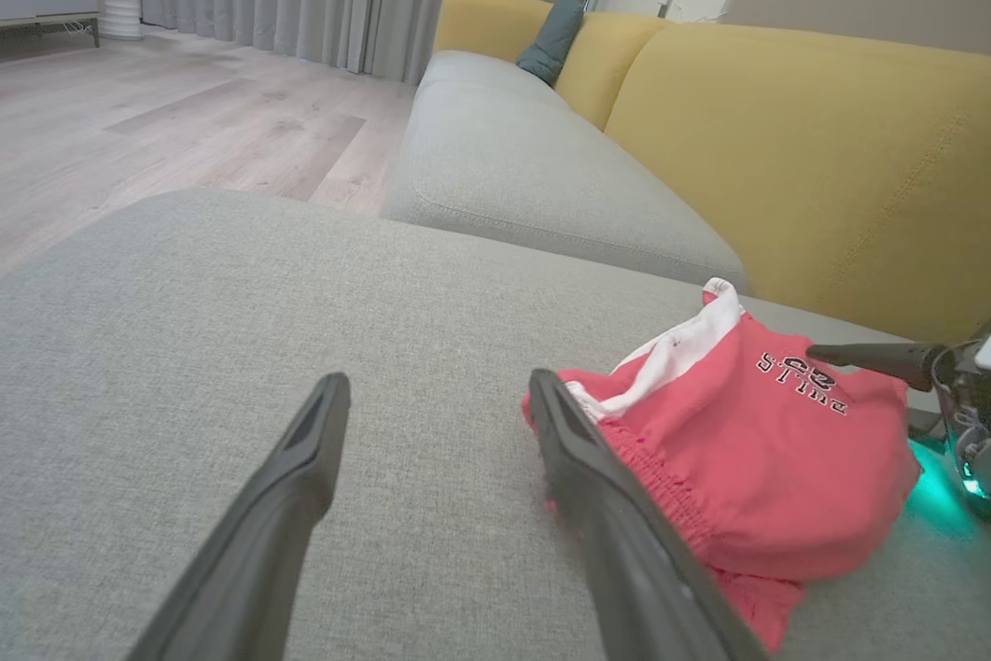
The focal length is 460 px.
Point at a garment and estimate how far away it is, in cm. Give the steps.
Pixel: (758, 436)
Opposite edges: (685, 322), (867, 557)
Size in the image = √((867 - 685)² + (557 - 322)²) = 297 px
Physical size ≈ 14.6 cm
Distance = focal length · physical size / size in the image = 460 · 14.6 / 297 = 22.6 cm
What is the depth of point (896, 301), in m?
0.600
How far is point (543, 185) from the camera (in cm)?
67.9
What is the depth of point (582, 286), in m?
0.392
